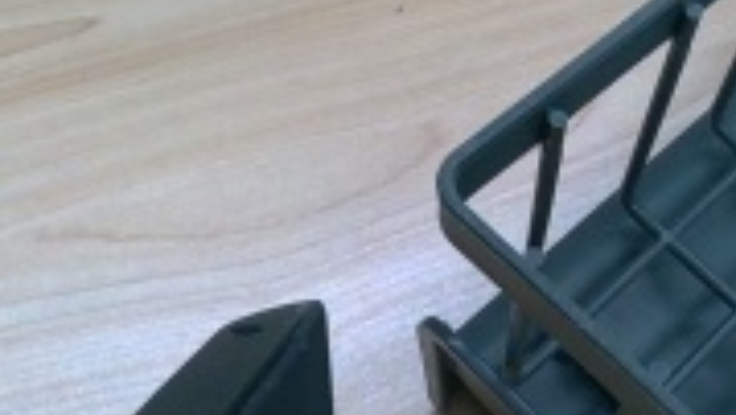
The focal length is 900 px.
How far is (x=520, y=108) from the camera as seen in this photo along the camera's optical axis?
0.11 meters

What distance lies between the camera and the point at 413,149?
232mm

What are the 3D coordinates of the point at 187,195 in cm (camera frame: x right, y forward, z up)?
(-4.2, 23.0, 0.2)

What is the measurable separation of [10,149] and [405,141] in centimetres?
9.6

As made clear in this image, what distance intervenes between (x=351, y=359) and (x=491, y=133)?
0.11m

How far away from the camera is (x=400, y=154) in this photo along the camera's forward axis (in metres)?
0.23

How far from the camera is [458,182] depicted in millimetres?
109

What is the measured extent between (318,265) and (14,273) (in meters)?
0.07

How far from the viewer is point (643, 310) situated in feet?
0.56

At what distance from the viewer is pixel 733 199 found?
0.589 feet

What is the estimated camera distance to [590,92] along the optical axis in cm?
10.3

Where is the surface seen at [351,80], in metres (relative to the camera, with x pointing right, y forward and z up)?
(-0.003, 0.244, 0.033)

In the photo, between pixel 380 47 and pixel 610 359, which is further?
pixel 380 47

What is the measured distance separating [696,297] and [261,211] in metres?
0.11

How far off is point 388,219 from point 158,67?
0.07m

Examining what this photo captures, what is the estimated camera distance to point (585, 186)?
22.4 cm

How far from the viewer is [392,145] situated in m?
0.23

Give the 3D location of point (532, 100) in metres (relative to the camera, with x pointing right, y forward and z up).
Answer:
(0.021, 0.112, 0.013)
